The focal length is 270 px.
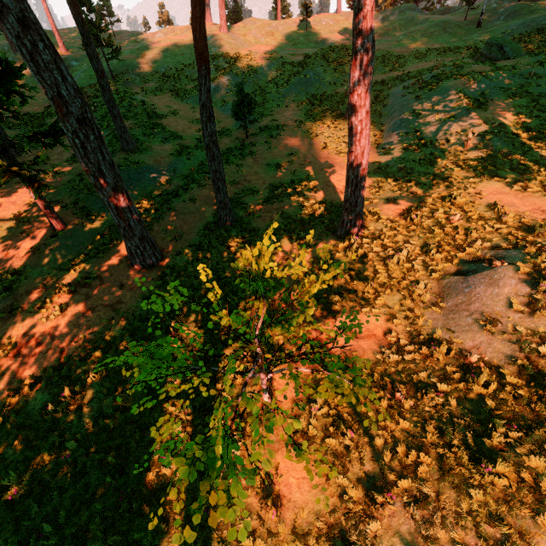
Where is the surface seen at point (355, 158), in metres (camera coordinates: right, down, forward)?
(2.86, -3.98, 9.48)

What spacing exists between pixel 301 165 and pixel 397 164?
556 centimetres

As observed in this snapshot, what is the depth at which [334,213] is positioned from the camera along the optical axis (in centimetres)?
1327

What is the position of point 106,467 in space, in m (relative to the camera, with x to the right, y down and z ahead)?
(-4.03, 4.71, 6.59)

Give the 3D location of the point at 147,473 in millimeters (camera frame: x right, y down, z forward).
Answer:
(-2976, 4752, 6457)

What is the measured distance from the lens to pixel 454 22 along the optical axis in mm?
31000

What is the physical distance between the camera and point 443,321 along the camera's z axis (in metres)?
7.96

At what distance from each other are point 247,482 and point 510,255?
966 cm

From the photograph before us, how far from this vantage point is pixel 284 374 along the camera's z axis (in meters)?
4.82

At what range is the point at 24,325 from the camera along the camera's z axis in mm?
9734

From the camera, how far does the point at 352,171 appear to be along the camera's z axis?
9805 millimetres

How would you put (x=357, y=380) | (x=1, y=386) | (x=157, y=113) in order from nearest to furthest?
(x=357, y=380)
(x=1, y=386)
(x=157, y=113)

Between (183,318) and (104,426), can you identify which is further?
(183,318)

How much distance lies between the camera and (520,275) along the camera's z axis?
7.39 metres

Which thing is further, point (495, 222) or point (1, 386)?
point (495, 222)

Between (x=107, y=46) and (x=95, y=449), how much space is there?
3459 centimetres

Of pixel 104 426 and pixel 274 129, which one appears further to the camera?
pixel 274 129

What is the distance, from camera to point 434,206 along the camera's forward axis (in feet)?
38.1

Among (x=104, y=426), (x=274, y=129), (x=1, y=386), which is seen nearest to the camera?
(x=104, y=426)

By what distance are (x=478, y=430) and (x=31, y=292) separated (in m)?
14.9

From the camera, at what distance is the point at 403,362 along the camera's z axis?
7410 millimetres

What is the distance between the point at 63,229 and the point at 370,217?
14.1 meters

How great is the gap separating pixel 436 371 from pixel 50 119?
32.6m
